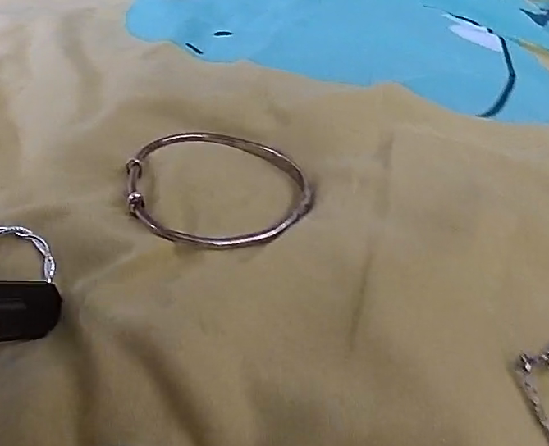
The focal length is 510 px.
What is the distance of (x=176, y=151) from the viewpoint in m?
0.198

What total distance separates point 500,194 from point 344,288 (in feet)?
0.300

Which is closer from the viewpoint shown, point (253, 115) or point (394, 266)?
point (394, 266)

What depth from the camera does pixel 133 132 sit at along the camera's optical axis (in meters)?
0.208

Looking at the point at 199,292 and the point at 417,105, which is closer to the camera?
the point at 199,292

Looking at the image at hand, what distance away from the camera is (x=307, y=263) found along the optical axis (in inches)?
5.96

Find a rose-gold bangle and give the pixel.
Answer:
(220, 188)

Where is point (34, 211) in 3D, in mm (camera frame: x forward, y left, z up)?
(166, 84, 6)

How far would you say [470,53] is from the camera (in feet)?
1.075

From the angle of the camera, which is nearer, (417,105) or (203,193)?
(203,193)

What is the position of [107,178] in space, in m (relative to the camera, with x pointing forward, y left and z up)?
(0.182, 0.061, 0.018)

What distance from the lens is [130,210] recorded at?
0.552 ft

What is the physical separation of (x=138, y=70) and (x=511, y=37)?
0.320 meters

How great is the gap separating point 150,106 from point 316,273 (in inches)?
4.87

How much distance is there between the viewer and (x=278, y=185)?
183mm

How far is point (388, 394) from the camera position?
0.388 feet

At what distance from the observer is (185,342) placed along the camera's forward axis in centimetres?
12.6

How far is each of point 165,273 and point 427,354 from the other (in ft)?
0.255
